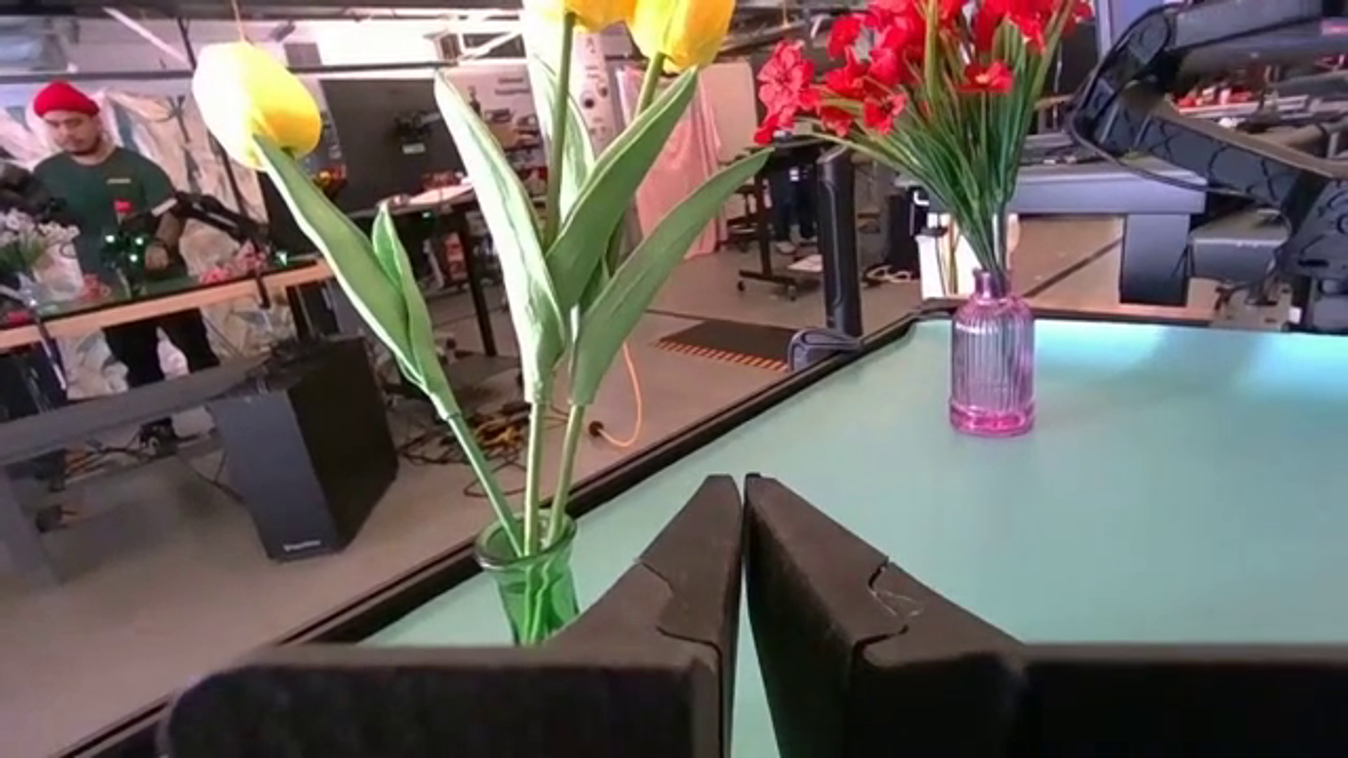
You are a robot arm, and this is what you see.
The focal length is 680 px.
Scanning the picture left to right like English text, which would you reach first, the green vase at x=536, y=582 or the red vase at x=995, y=318?
A) the red vase B) the green vase
B
After releasing the red vase at x=995, y=318, which way in the camera image should the wrist move to get to the green vase at x=536, y=582, left or right?
A) right B) left
B
